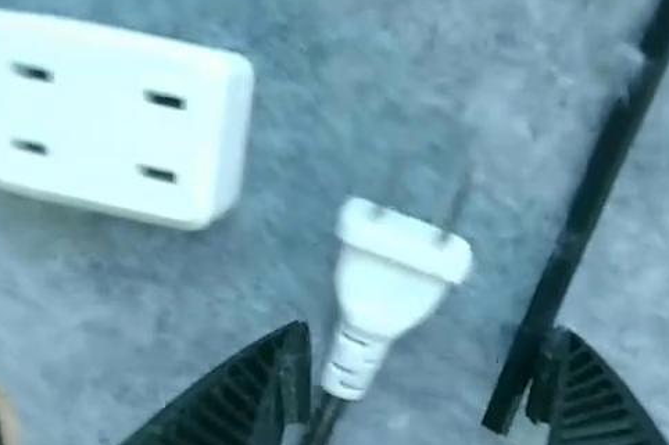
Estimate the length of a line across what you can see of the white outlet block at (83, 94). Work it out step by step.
Real size ~ 3.0 cm
Edges: (61, 201), (98, 25)
Apparent size = sqrt((98 - 61)**2 + (201 - 25)**2) = 180 px
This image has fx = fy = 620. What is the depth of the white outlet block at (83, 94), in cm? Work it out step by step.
Distance from the camera = focal length * real size / apparent size = 620 * 3.0 / 180 = 10.3 cm
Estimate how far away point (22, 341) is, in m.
0.135
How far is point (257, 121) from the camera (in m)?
0.117
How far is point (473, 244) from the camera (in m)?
0.118
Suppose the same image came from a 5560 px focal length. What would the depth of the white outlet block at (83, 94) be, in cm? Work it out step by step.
Distance from the camera = focal length * real size / apparent size = 5560 * 3.0 / 180 = 92.7 cm
